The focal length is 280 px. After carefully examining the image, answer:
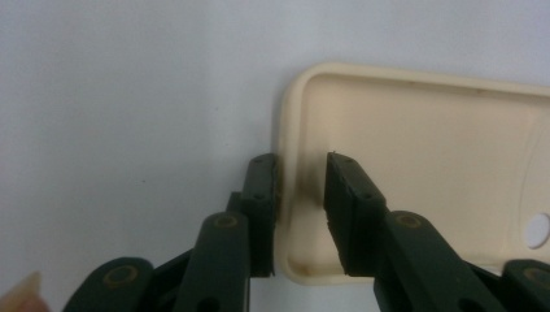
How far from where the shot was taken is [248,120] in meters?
0.107

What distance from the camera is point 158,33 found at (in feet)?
0.320

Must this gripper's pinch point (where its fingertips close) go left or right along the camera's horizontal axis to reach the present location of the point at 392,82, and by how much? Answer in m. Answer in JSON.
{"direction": "right", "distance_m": 0.031}

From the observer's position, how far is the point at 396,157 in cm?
10.0

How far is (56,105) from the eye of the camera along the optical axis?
9.5cm

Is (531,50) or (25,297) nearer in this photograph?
(25,297)

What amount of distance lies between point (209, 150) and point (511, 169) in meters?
0.120

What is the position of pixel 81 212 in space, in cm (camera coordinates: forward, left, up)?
(10.2, 7.0, -2.1)

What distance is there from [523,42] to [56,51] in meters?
0.184

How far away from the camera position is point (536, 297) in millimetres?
50

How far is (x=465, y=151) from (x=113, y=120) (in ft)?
0.422

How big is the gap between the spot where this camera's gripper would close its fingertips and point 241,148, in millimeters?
23

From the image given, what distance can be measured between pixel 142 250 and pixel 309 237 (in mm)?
64

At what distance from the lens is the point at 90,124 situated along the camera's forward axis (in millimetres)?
98

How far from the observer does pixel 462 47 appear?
0.118 meters

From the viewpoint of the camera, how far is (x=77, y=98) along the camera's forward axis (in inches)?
3.78

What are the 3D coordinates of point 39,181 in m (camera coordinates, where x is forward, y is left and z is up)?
(0.098, 0.082, -0.009)

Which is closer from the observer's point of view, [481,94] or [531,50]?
[481,94]

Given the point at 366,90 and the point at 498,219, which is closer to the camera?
the point at 366,90

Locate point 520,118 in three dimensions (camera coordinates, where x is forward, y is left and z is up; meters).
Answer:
(0.107, -0.094, 0.014)

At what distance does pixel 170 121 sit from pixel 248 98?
0.030 m

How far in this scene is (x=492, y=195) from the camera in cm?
11.2

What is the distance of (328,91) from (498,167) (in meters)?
0.077

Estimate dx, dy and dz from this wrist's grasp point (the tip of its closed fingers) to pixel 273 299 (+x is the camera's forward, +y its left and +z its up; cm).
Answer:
(0.8, 0.9, -5.5)

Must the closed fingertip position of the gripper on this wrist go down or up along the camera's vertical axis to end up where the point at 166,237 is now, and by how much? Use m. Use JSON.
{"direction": "down", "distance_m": 0.025}
